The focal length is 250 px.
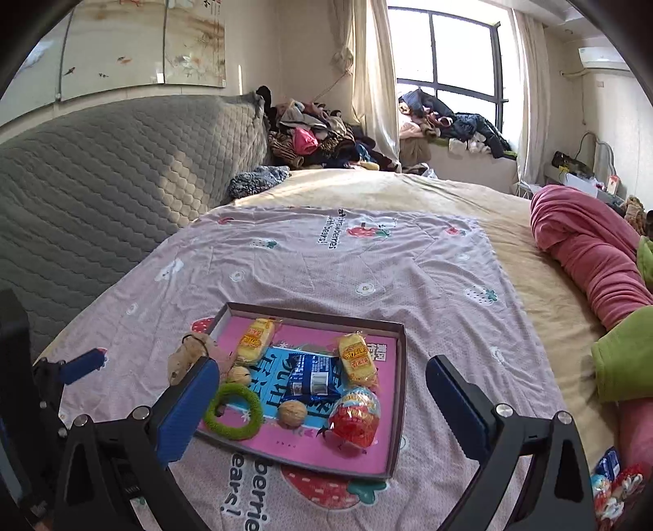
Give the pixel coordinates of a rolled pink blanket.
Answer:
(588, 249)

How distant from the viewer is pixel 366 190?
1065mm

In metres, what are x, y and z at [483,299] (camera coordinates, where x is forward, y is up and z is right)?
(0.427, -0.027, 0.317)

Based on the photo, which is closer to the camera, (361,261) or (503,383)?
(503,383)

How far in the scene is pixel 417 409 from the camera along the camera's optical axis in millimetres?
280

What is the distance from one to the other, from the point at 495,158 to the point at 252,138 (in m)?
2.390

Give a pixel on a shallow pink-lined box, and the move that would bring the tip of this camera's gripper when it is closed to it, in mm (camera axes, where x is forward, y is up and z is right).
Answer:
(402, 368), offset (182, -74, 104)

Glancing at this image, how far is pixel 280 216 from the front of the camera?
78.0 centimetres

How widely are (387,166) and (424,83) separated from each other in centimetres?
170.0

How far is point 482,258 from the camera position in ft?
1.776

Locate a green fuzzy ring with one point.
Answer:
(234, 411)

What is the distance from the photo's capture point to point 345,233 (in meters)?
0.665

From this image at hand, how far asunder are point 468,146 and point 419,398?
105.66 inches

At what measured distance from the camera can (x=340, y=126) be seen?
1673 mm

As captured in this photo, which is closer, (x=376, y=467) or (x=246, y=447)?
(x=376, y=467)

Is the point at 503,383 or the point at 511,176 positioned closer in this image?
the point at 503,383

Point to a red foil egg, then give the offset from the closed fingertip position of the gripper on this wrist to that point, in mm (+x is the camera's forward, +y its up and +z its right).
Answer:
[355, 417], offset (104, -100, 31)

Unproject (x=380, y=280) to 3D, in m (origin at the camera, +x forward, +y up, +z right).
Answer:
(0.486, 0.011, 0.111)

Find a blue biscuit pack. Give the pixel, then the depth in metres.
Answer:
[312,380], 0.300 metres

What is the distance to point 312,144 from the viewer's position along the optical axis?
147.5 centimetres

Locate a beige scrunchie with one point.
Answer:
(186,355)

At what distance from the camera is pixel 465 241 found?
0.611 meters

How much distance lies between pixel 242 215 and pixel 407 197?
2.210 ft
